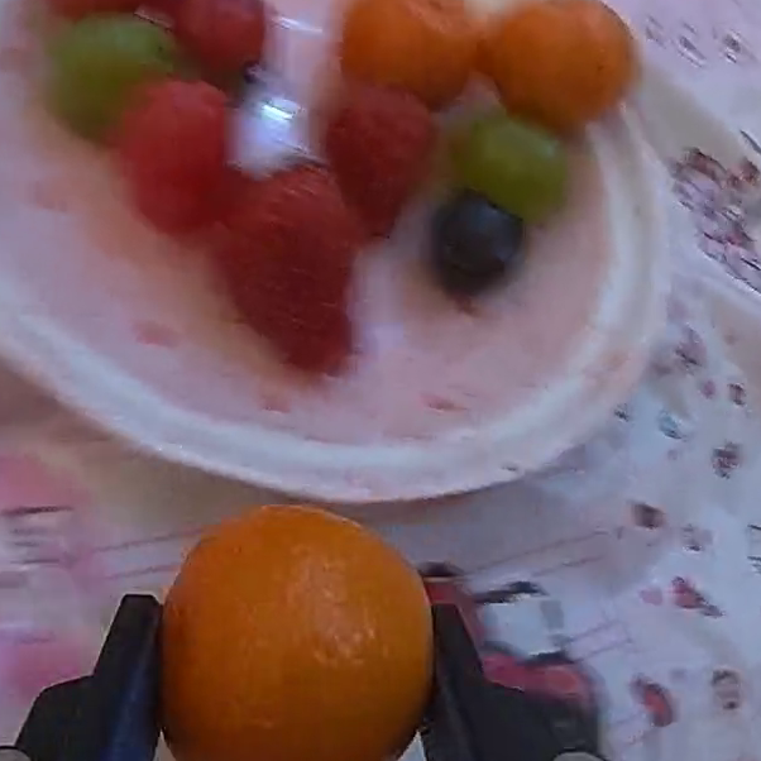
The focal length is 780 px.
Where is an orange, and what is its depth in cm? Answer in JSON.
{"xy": [292, 621], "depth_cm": 10.0}
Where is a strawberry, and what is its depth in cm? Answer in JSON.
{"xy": [292, 239], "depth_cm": 15.2}
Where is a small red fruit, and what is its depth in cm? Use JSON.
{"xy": [377, 130], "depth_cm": 17.5}
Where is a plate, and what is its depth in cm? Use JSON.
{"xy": [18, 221], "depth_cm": 15.8}
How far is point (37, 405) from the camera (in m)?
0.15
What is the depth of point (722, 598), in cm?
17.6
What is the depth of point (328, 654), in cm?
9.8
